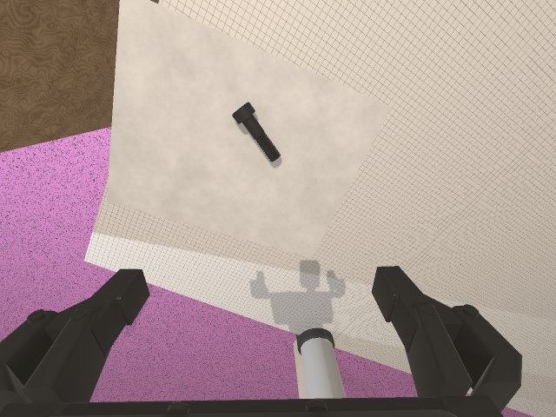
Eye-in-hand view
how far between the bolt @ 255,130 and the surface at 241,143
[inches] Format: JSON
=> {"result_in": 1.6}
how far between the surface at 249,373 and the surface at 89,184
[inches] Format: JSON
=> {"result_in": 80.9}
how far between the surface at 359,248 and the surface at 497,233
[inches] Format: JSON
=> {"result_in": 10.8}
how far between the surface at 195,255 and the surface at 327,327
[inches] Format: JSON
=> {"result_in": 14.0}
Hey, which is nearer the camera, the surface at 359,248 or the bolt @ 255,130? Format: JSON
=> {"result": "bolt @ 255,130"}
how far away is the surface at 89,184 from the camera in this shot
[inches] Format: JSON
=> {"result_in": 52.8}
